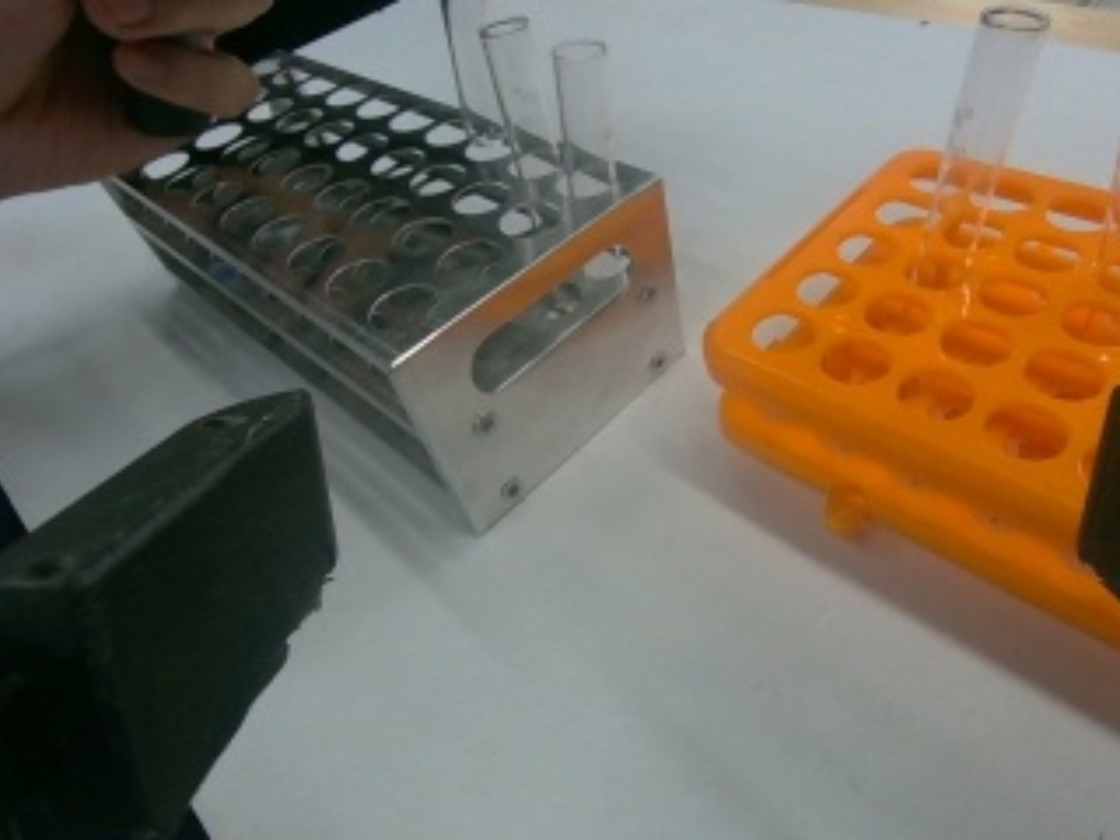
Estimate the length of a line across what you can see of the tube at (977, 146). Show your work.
Physical span: about 1.4 cm
Opposite edges: (950, 138), (1003, 155)
Span in pixels = sqrt((1003 - 950)^2 + (155 - 138)^2) = 56 px
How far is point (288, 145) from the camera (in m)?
0.28
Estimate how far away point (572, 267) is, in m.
0.22
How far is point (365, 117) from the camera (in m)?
0.29
